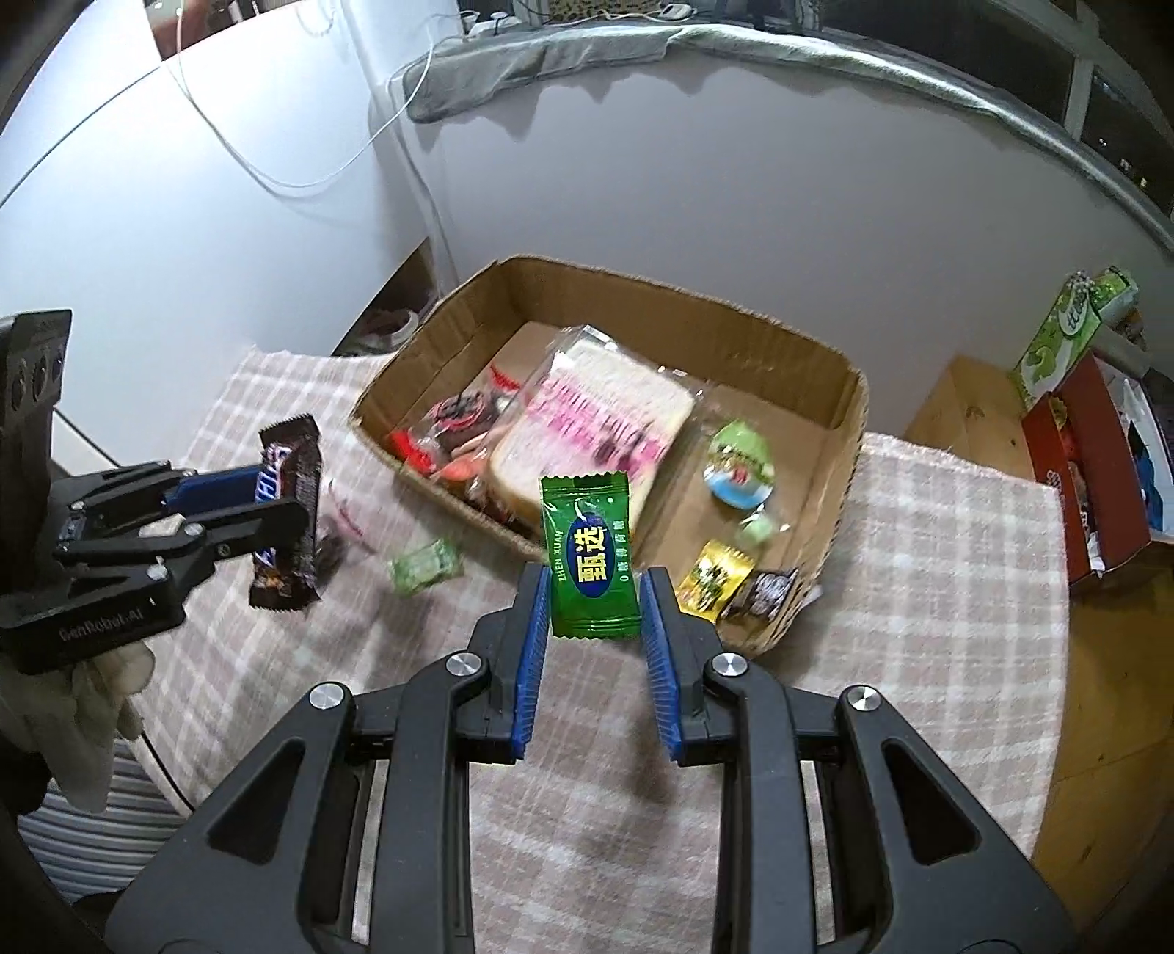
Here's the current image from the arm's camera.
which is deeper the green candy at (585, 511) or the cardboard box at (800, 392)
cardboard box
In the real world, how long is the green candy at (585, 511), in centimetres? Digits only.
4.5
Report the point-to-point distance between the plastic-wrapped sliced bread at (601, 412) and the cardboard box at (800, 392). (Unit: centimetres) Digits only.
12.4
Looking at the picture, what's the actual width of the green candy at (585, 511), in centimetres? Digits only.
2.2
How far away does the plastic-wrapped sliced bread sit from the point where this was shot, in centimetres? Digits only.
23.2
